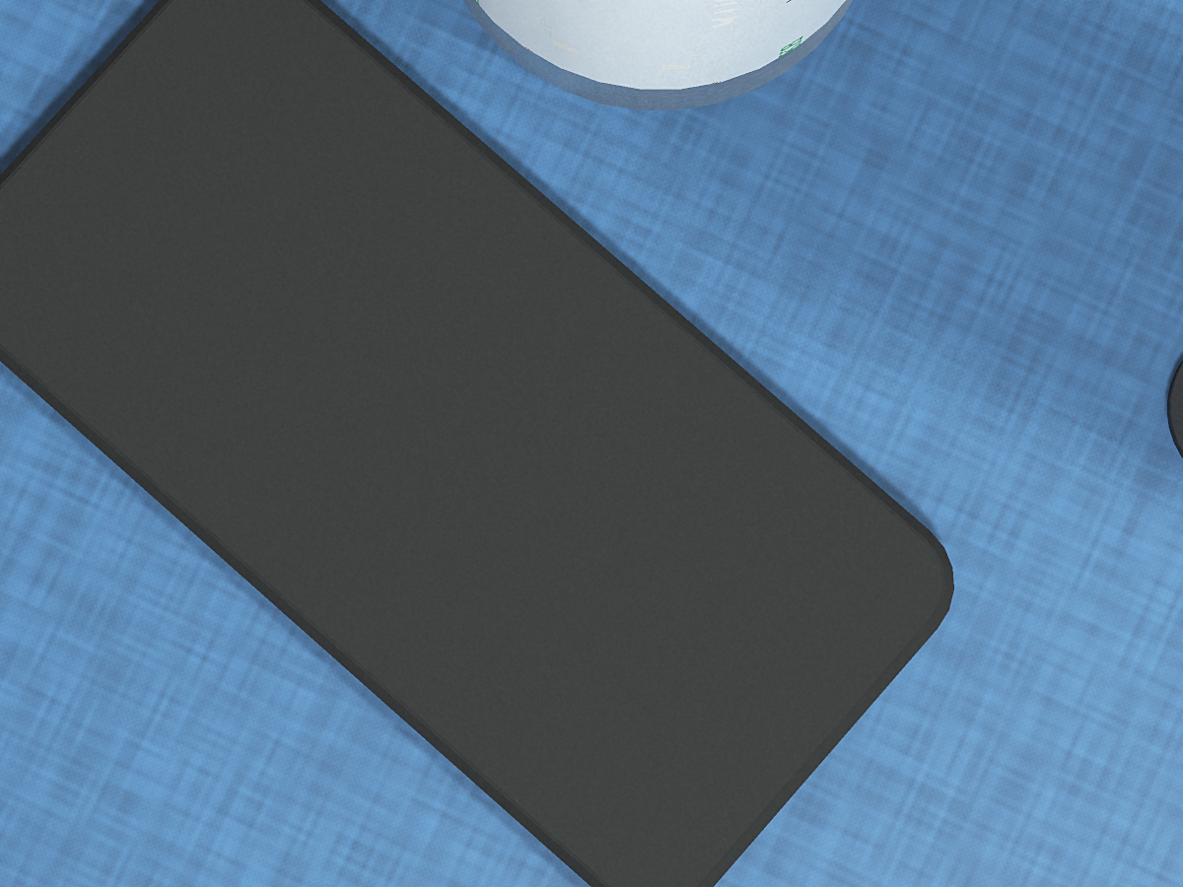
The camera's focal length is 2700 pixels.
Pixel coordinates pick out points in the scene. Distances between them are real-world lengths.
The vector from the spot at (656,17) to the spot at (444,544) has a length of 8.7 centimeters.
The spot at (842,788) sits 39.8 centimeters from the camera.
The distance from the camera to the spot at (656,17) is 35.0 centimeters.
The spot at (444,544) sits 39.3 centimeters from the camera.
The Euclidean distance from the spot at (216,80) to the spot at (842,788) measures 14.0 centimeters.
